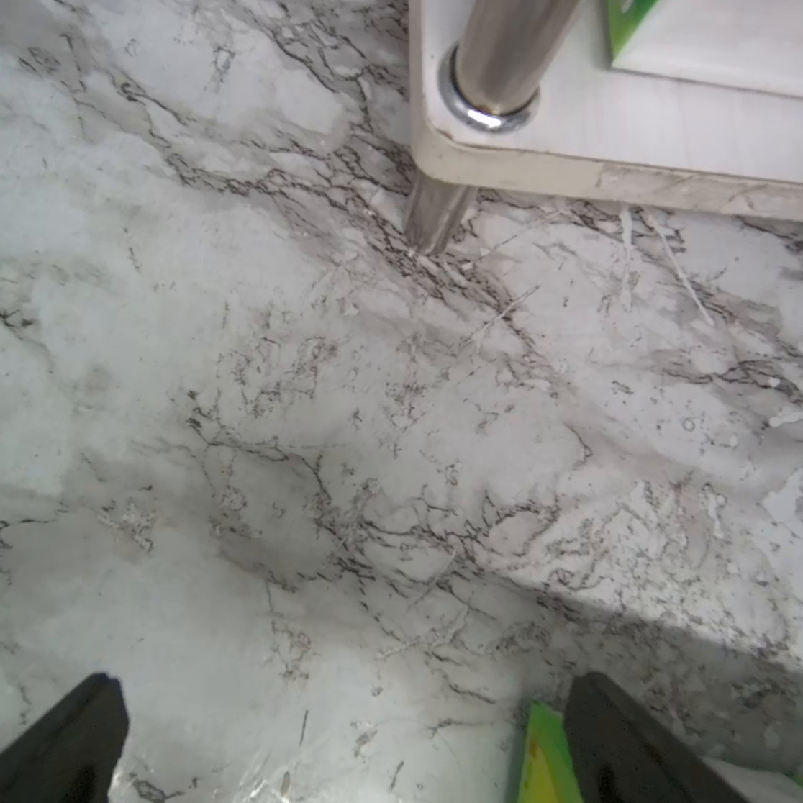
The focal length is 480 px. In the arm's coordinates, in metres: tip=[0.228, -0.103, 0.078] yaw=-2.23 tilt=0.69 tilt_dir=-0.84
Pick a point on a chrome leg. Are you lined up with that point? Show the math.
Chrome leg: at (439, 202)
Spot straight below the gripper: (306, 624)
Error right in the image ≈ 0.043 m
Error up in the image ≈ 0.133 m
Image right, in the arm's axes = (cos(yaw), sin(yaw)) = (cos(-2.23), sin(-2.23)) = (-0.612, -0.790)
Image up, in the arm's axes = (-sin(yaw), cos(yaw)) = (0.790, -0.612)
Move = error right × image right + error up × image up = 0.043 × (-0.612, -0.790) + 0.133 × (0.790, -0.612) = (0.079, -0.115) m
Target = tip + move = (0.228, -0.103) + (0.079, -0.115) = (0.307, -0.218) m
Length of the move = √(0.079² + (-0.115)²) = 0.140 m
Lined up (within 0.02 m)? 0.140 ≥ 0.02, so no
